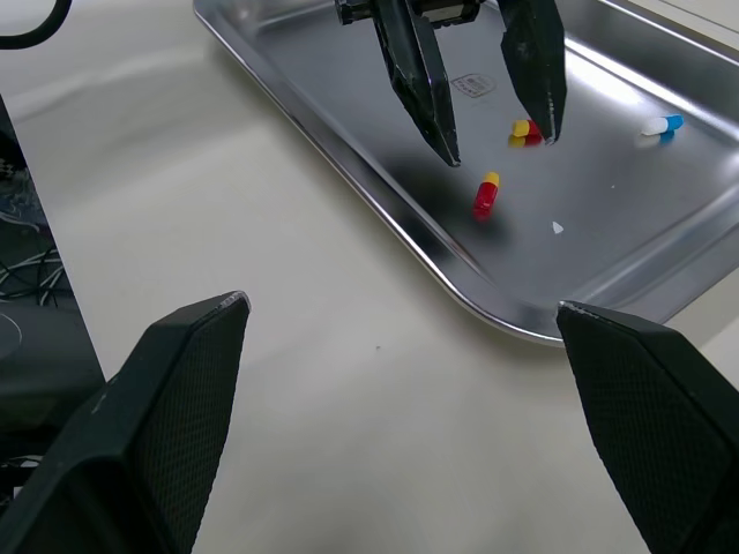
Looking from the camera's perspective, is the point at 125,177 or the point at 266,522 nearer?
the point at 266,522

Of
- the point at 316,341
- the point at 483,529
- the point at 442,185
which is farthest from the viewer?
the point at 442,185

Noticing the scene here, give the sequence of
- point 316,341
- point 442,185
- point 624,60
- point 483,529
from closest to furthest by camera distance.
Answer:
point 483,529 < point 316,341 < point 442,185 < point 624,60

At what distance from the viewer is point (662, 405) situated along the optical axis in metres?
0.067

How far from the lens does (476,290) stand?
14.6 centimetres

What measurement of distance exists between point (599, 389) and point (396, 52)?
141 millimetres

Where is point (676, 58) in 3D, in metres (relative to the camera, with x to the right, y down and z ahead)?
(0.165, -0.119, 0.239)

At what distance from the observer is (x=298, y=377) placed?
6.12 inches

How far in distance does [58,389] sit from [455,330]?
304 mm

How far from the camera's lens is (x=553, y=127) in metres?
0.168

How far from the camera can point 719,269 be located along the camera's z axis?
0.491ft

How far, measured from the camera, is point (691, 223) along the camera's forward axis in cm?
19.4

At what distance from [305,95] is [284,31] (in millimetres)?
75

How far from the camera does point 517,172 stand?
21.2 centimetres

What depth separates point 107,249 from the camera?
7.47 inches

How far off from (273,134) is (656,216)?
185 mm

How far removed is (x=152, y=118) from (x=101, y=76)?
5.9 cm

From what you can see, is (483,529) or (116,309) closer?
(483,529)

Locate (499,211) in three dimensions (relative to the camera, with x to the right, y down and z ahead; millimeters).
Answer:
(57, -30, 197)

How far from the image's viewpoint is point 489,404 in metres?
0.149

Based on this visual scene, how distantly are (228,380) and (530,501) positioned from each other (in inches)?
3.78

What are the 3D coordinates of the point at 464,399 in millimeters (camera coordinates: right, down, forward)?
(32, 40, 150)

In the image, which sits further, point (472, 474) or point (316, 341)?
point (316, 341)
